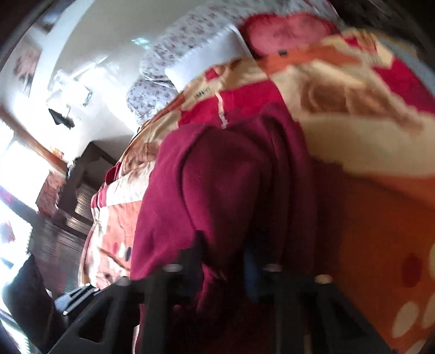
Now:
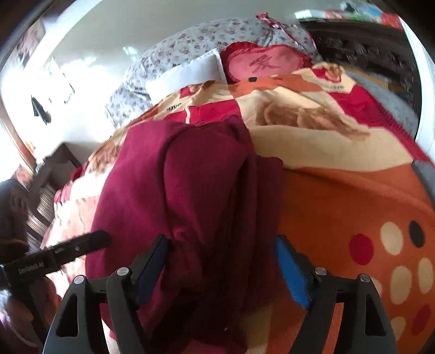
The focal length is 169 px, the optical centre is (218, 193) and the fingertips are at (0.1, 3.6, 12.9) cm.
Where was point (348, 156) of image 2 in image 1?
[409, 152]
